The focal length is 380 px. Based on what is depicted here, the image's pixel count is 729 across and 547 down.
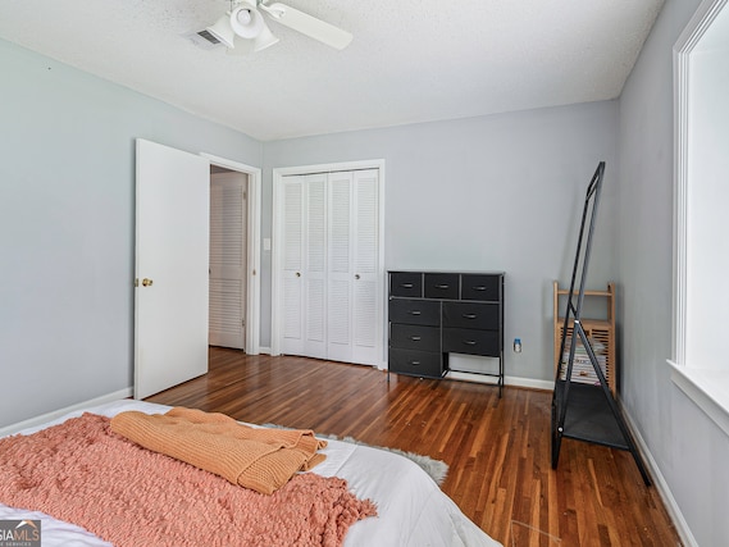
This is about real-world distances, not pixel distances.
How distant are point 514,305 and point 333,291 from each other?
1.91m

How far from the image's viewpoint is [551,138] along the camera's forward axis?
3.40 meters

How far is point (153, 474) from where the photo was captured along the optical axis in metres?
1.10

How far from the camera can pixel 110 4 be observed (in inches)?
83.5

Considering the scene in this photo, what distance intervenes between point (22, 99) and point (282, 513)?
3.12 meters

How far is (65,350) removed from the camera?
2802 millimetres

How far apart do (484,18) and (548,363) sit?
277 centimetres

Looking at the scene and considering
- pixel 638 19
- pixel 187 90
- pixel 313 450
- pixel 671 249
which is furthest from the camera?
pixel 187 90

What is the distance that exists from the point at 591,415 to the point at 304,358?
3.03m

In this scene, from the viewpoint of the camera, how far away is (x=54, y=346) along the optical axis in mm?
2736

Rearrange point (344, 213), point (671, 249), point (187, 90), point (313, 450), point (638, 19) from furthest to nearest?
point (344, 213) > point (187, 90) > point (638, 19) > point (671, 249) > point (313, 450)

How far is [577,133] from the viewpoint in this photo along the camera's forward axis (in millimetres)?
3315

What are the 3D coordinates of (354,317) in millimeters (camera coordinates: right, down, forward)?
(-110, 480, 4232)

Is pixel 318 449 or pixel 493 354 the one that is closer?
pixel 318 449

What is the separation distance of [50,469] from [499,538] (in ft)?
5.34

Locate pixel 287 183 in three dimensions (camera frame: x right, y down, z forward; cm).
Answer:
(-91, -107, 458)

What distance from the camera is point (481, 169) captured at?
12.0ft

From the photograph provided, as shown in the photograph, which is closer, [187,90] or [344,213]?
[187,90]

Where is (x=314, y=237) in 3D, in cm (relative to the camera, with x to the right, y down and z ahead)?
(-57, -41, 443)

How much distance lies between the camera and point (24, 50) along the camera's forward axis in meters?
2.56

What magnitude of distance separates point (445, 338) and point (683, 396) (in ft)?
6.33

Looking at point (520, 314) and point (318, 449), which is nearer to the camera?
point (318, 449)

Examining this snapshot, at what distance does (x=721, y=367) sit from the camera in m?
1.55
